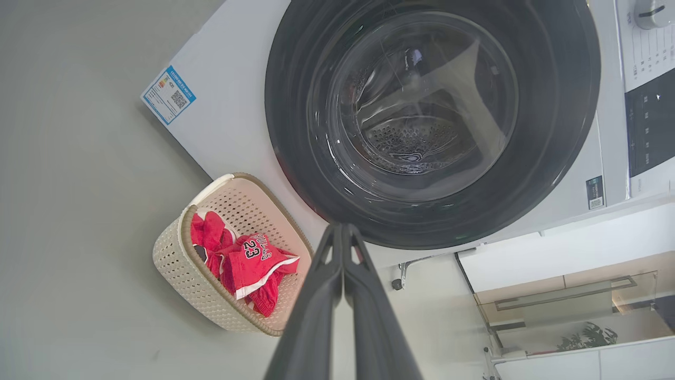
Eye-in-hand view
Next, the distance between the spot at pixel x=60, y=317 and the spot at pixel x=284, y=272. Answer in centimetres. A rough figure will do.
31 cm

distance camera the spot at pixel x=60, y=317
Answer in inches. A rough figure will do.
12 in

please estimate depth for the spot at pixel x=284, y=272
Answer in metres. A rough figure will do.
0.48 m

